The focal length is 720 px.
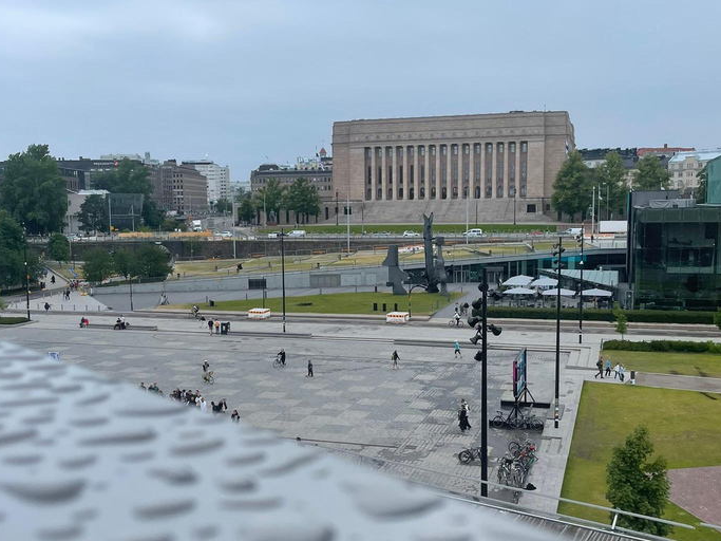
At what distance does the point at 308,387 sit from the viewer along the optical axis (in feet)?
98.9

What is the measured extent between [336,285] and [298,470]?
62.3 meters

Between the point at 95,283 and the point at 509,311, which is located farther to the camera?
the point at 95,283

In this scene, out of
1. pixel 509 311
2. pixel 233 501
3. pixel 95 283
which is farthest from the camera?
pixel 95 283

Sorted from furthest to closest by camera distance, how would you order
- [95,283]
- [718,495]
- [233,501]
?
[95,283] → [718,495] → [233,501]

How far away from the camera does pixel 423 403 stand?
27.2 metres

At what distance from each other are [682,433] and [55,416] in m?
23.3

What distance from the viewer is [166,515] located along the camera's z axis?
248cm

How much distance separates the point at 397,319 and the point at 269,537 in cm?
4420

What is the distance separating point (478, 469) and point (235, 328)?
28.4 m

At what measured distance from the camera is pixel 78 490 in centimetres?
262

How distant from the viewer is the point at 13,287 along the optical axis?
70.3 meters

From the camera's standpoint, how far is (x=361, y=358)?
118 feet

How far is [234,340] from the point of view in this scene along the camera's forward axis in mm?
41880

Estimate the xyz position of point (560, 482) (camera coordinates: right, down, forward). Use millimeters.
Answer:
(5257, 5578, 18980)

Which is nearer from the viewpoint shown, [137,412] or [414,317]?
[137,412]

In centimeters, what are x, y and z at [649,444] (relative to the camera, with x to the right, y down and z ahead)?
(616, 370, 1535)

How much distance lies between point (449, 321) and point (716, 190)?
111ft

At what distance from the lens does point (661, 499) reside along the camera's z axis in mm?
14917

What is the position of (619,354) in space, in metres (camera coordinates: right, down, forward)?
(12.75, 4.14, 35.52)

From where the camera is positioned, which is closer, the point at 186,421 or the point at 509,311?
the point at 186,421

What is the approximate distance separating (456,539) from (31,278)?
238 feet

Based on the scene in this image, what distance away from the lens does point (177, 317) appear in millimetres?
51509
